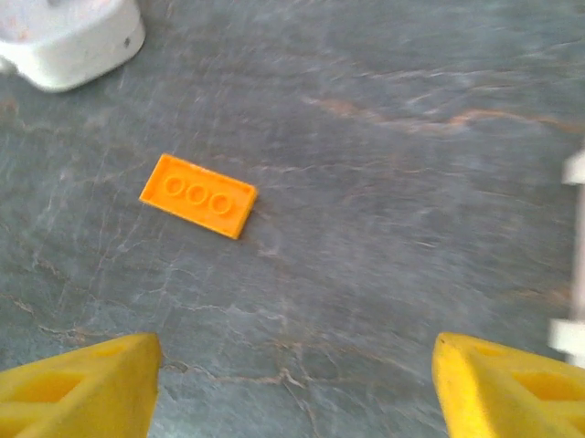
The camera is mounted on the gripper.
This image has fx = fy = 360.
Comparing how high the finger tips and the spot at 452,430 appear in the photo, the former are higher.
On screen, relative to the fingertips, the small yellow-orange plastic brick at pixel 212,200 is higher.
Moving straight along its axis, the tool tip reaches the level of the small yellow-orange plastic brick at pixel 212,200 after 12.3 centimeters.
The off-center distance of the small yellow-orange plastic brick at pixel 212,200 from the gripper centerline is 4.9 centimeters to the left.
